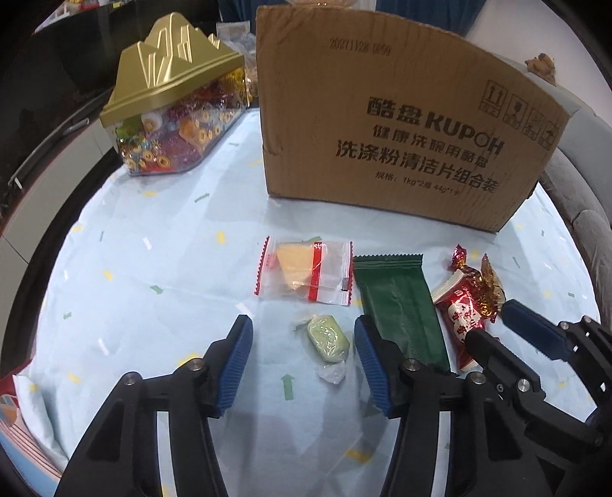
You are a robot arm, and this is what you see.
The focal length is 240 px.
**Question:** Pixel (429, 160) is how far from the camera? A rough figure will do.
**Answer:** 135 millimetres

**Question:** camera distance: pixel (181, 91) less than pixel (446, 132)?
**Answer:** no

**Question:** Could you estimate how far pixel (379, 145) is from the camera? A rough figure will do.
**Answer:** 135 millimetres

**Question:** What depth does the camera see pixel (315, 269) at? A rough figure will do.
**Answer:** 145 millimetres

